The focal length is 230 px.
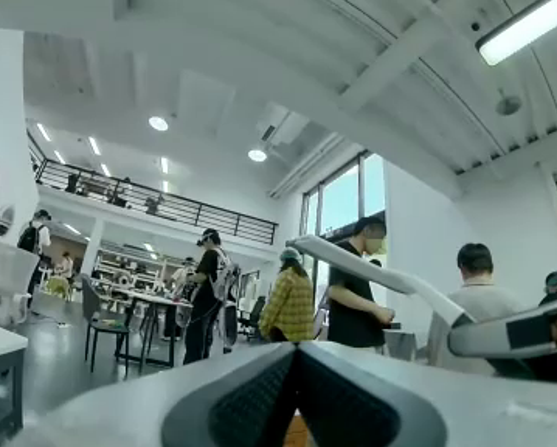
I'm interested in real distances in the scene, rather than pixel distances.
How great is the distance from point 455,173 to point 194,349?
11.464 feet

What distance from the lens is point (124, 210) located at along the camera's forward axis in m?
5.528

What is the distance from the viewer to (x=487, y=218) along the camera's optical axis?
2006 mm

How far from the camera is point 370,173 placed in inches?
175.60

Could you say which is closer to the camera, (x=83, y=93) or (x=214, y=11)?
(x=214, y=11)

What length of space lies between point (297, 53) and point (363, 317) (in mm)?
1768

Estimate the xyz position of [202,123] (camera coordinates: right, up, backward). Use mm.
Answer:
(-2187, 2863, -6233)

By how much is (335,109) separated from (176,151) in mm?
6226

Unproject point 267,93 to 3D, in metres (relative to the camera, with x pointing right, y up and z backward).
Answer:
(-0.083, 0.937, -1.557)

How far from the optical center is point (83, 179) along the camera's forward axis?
5638 mm

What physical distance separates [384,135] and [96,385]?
3091mm

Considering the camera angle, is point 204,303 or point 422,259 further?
point 422,259

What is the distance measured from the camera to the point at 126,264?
6.138 metres

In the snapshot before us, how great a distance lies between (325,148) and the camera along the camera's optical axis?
16.606 ft

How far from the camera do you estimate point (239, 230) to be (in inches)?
276.88

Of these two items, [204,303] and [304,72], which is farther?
[204,303]

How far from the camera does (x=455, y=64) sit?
3.990 feet
